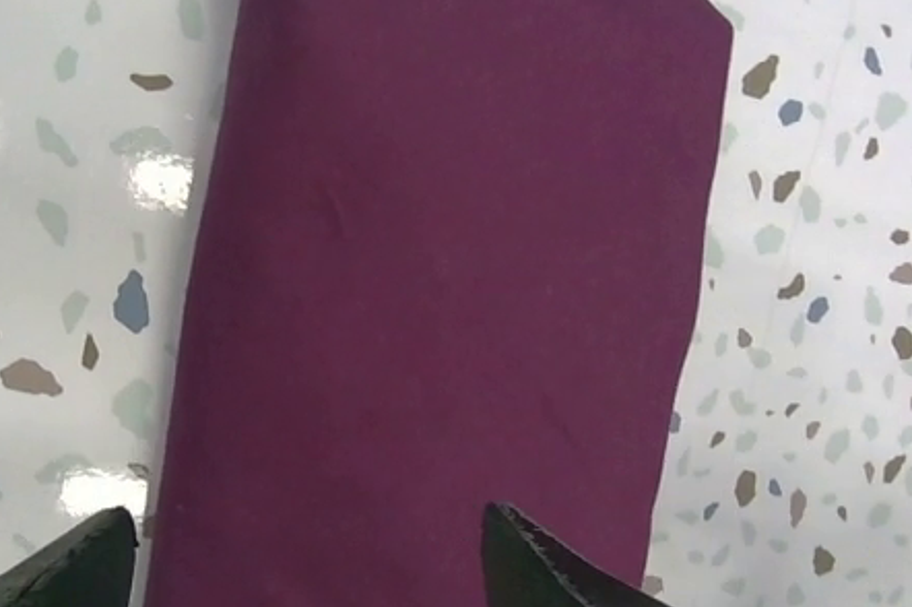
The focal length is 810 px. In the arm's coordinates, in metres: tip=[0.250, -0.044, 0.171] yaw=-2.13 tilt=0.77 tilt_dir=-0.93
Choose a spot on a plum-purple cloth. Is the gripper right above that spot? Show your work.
Plum-purple cloth: pixel (444, 298)
Spot straight below the gripper: (193, 404)
Gap right in the image: about 0.086 m
Gap up in the image: about 0.036 m
Image right, in the arm's axes = (cos(yaw), sin(yaw)) = (cos(-2.13), sin(-2.13)) = (-0.531, -0.848)
Image up, in the arm's axes = (-sin(yaw), cos(yaw)) = (0.848, -0.531)
Move = gap right * image right + gap up * image up = 0.086 * (-0.531, -0.848) + 0.036 * (0.848, -0.531) = (-0.015, -0.092) m
Target = tip + move = (0.250, -0.044) + (-0.015, -0.092) = (0.235, -0.136) m
Length of the move = sqrt((-0.015)^2 + (-0.092)^2) = 0.093 m
Lined up (within 0.02 m)? 0.093 >= 0.02, so no
